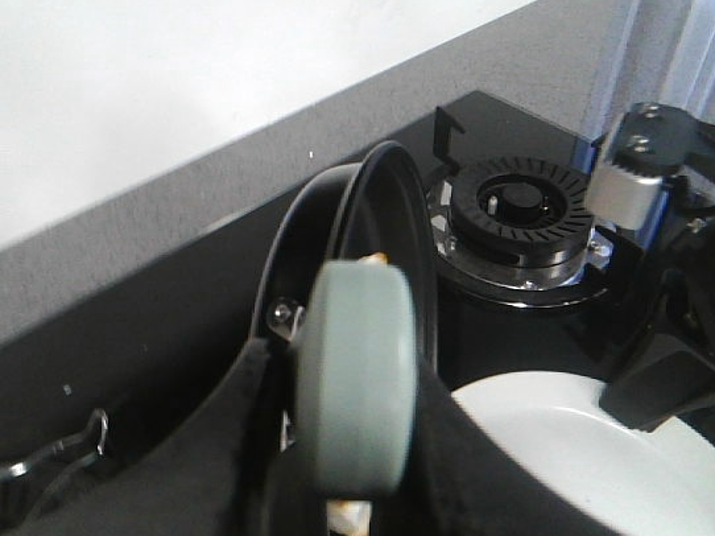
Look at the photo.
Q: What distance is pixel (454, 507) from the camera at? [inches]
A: It's about 2.8 inches away.
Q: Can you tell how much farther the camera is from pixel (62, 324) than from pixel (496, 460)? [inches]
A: Close to 15.5 inches.
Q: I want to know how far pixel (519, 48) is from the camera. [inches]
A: The depth is 31.7 inches.
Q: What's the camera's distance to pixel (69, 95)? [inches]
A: Looks like 19.7 inches.
